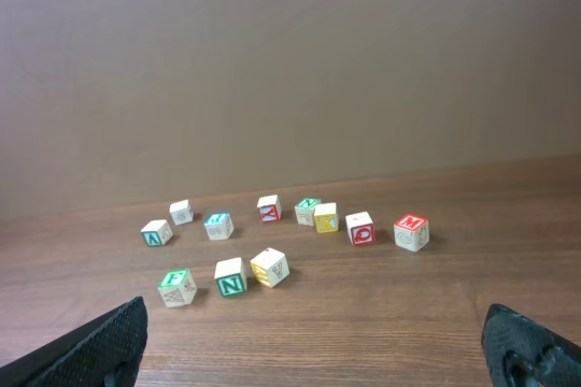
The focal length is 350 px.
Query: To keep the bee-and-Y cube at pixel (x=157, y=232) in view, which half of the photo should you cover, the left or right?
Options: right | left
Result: right
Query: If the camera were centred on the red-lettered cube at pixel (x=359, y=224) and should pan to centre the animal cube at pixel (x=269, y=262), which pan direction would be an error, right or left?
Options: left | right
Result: right
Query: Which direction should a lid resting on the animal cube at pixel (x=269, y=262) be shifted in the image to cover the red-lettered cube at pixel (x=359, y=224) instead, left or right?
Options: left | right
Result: right
